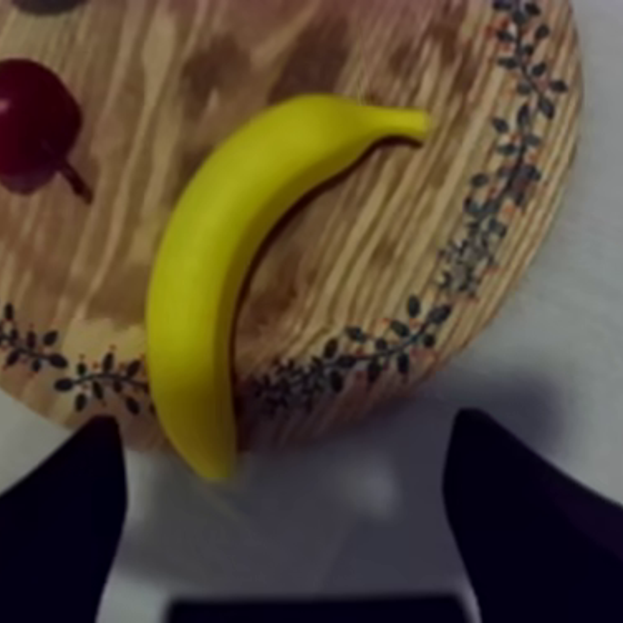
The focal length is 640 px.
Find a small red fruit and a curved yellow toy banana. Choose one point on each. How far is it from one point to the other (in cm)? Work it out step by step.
Small red fruit: at (19, 121), depth ≈ 23.8 cm
Curved yellow toy banana: at (234, 282), depth ≈ 23.2 cm
Difference in the image plane ≈ 11.2 cm
Depth difference = 23.8 − 23.2 = 0.6 cm
Distance = √(difference in the image plane² + depth difference²) = √(11.2² + 0.6²) = 11.2 cm
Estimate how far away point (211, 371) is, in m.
0.223
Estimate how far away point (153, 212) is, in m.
0.270
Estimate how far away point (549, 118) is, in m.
0.231
